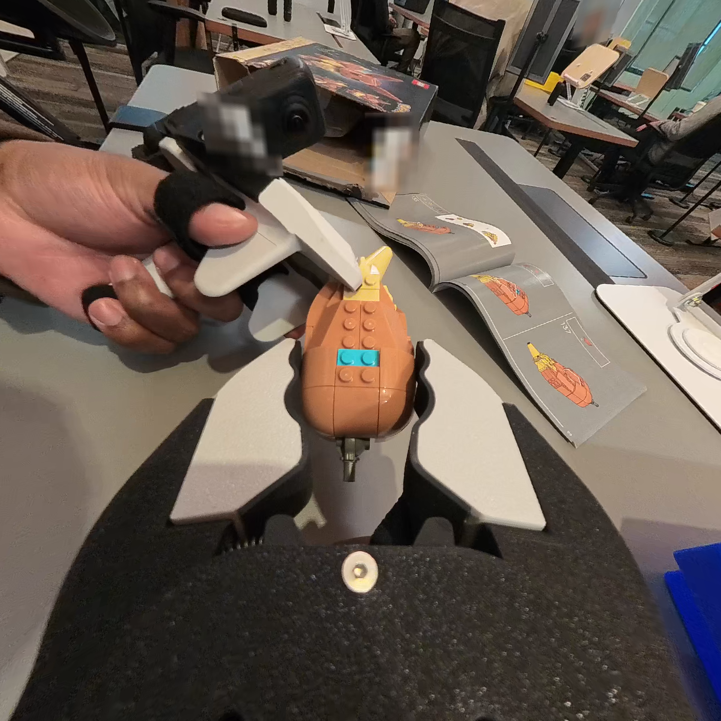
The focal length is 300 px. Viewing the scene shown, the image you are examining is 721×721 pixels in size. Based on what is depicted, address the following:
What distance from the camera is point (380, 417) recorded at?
0.359 feet

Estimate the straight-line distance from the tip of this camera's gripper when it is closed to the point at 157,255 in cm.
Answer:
11.6

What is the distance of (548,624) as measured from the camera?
45mm

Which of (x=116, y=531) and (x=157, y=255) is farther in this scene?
(x=157, y=255)

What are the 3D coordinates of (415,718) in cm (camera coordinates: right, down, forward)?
(0.7, 4.4, 3.7)

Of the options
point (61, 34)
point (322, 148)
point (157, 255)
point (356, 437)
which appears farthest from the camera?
point (322, 148)

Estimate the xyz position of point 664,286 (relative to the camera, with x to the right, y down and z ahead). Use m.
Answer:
(0.433, -0.105, 0.430)

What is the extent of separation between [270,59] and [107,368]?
17.80 inches

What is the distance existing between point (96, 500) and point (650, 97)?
17.344 ft

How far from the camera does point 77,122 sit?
1.88 m

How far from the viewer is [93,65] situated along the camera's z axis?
244.6 cm

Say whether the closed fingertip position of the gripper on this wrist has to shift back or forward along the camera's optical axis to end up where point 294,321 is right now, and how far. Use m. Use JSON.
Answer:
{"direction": "forward", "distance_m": 0.033}

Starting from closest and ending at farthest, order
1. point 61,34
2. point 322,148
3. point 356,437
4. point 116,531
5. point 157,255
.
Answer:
1. point 116,531
2. point 356,437
3. point 157,255
4. point 61,34
5. point 322,148

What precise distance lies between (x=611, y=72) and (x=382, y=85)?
503.5cm

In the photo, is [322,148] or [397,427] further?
[322,148]

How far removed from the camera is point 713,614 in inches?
5.83

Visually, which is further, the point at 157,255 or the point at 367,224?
the point at 367,224

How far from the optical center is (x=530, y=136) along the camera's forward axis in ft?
13.66

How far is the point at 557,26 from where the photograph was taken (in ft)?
4.76

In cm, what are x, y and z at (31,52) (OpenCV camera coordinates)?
(-35.4, -33.1, 32.6)

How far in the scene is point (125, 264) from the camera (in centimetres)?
15.3

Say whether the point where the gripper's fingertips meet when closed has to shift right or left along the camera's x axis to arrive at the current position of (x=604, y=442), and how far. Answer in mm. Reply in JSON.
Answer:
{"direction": "right", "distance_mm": 193}

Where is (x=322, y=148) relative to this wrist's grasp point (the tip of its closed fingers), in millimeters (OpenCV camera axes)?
(-56, -306, 303)

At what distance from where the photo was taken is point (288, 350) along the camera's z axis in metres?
0.12

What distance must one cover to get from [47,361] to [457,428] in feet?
0.78

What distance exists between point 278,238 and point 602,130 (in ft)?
9.05

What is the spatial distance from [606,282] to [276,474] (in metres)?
0.49
